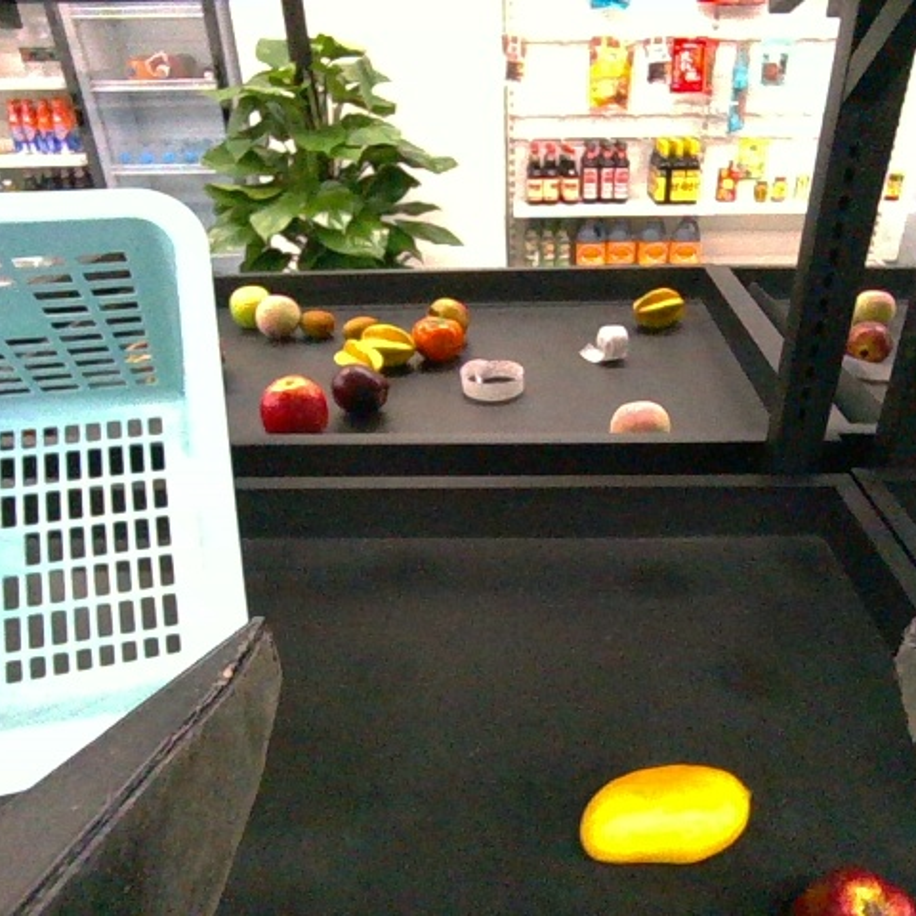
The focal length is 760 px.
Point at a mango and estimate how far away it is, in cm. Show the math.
Pixel: (666, 815)
Opposite edges: (582, 814), (750, 814)
Span in the image = 750 − 582 = 168 px
Real span ≈ 11.8 cm
Distance from the camera = focal length × real span ÷ span in the image = 760 × 11.8 ÷ 168 = 53.4 cm
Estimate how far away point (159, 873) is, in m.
0.071
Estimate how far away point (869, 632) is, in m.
0.725
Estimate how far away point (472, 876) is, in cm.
53.1
